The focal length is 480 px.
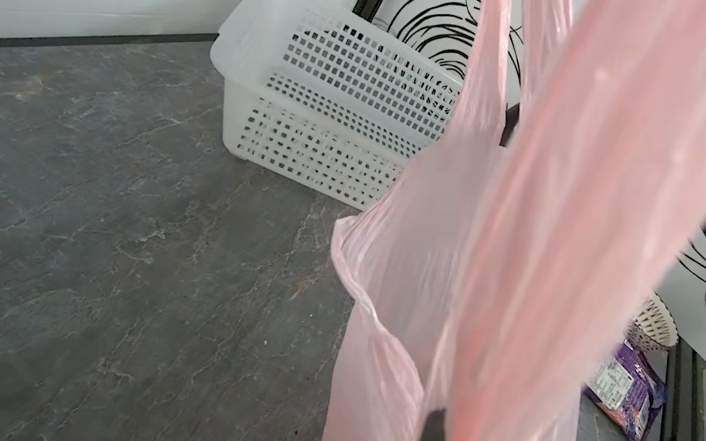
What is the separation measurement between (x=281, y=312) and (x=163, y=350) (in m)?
0.091

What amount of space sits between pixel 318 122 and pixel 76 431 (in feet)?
0.845

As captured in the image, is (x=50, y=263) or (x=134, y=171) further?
(x=134, y=171)

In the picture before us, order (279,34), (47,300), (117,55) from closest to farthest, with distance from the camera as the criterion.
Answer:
(47,300) < (117,55) < (279,34)

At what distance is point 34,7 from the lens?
52.2 cm

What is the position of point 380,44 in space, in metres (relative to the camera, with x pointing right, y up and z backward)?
(0.040, 0.226, -0.645)

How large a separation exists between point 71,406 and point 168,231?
13.8 centimetres

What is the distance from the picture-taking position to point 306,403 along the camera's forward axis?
400 millimetres

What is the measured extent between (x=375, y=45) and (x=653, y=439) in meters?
0.572

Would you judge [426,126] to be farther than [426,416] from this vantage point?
Yes

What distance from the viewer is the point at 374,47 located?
648 mm

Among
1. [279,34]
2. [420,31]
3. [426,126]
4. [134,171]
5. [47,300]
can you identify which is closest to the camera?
[47,300]

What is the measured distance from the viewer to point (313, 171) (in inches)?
20.31

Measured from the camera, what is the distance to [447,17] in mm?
784

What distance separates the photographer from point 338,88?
0.676 m

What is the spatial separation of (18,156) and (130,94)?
0.120 meters

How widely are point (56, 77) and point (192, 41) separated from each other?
0.173 m

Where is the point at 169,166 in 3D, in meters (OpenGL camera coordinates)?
(-0.160, 0.050, -0.483)

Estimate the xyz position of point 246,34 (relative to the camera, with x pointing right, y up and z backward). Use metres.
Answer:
(-0.106, 0.182, -0.515)

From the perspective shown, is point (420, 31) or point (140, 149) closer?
point (140, 149)

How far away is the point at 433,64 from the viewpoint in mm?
659

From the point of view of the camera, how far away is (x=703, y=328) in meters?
0.685

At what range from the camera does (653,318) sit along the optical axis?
613 mm
